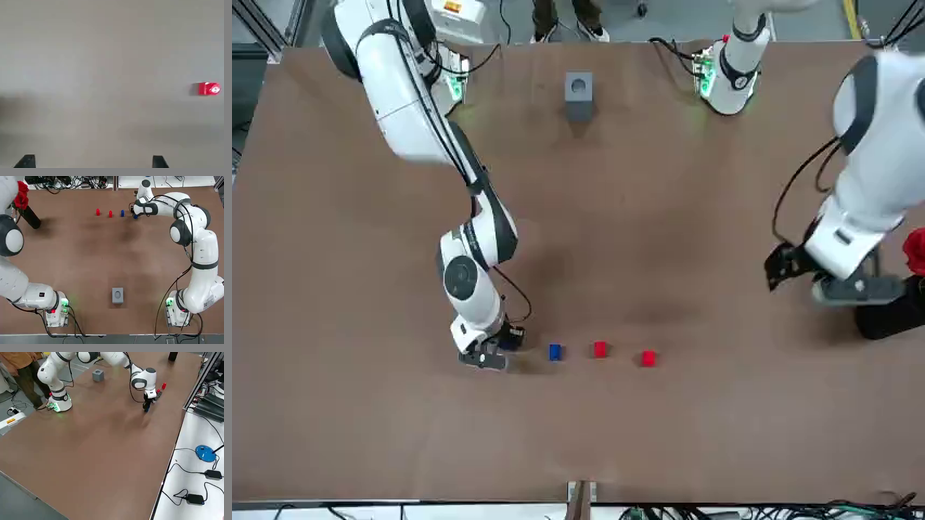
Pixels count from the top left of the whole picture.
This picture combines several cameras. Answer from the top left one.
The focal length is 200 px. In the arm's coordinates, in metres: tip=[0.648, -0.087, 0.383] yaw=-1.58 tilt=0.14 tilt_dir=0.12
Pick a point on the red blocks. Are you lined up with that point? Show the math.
Red blocks: at (209, 88)
Going straight down, the gripper lands at: (107, 114)
Gap right in the picture: about 0.254 m
Gap up in the picture: about 0.068 m
Picture right, in the arm's axes = (cos(yaw), sin(yaw)) = (cos(-1.58), sin(-1.58)) = (-0.009, -1.000)
Picture up, in the arm's axes = (-sin(yaw), cos(yaw)) = (1.000, -0.009)
Move = gap right * picture right + gap up * picture up = 0.254 * (-0.009, -1.000) + 0.068 * (1.000, -0.009) = (0.066, -0.255) m
Target = tip + move = (0.648, -0.087) + (0.066, -0.255) = (0.714, -0.342) m
Distance to move = sqrt(0.066^2 + (-0.255)^2) = 0.263 m
Lined up (within 0.02 m)? 0.263 >= 0.02, so no
